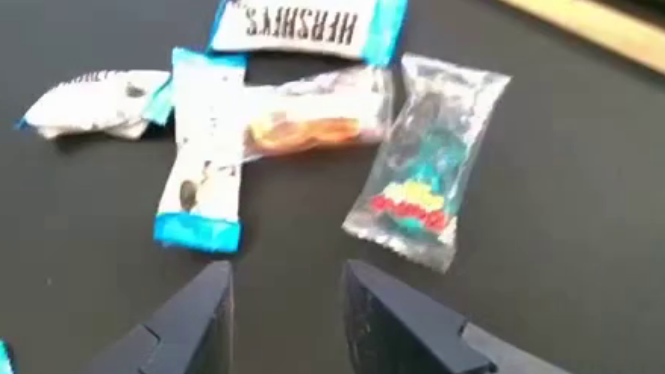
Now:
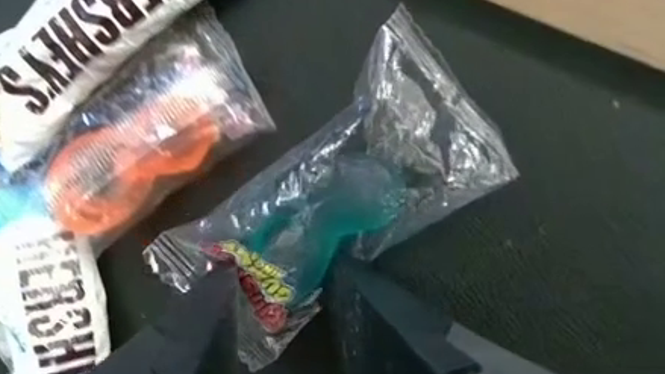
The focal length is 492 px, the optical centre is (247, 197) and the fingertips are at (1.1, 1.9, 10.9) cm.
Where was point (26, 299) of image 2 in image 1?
[211, 123]
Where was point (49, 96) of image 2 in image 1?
[258, 32]
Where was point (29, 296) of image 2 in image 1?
[213, 122]
